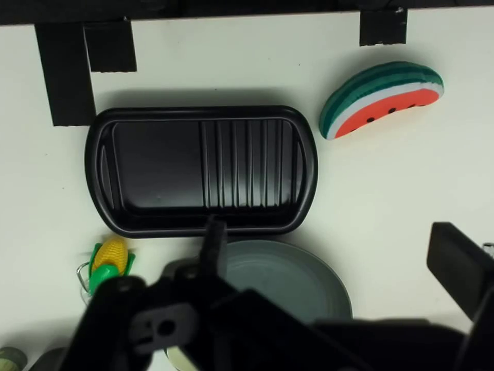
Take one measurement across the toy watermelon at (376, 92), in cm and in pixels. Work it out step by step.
Real size ≈ 5.1 cm
Edge pixels: (368, 69), (384, 114)
Size in the image = √((384 − 368)² + (114 − 69)²) = 48 px
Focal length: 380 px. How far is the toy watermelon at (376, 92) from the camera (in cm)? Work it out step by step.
Depth = focal length × real size / size in the image = 380 × 5.1 / 48 = 40.4 cm
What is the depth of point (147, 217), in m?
0.463
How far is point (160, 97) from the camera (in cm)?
41.7
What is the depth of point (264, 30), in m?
0.395
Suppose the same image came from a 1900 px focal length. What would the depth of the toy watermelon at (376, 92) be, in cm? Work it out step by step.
Depth = focal length × real size / size in the image = 1900 × 5.1 / 48 = 201.9 cm
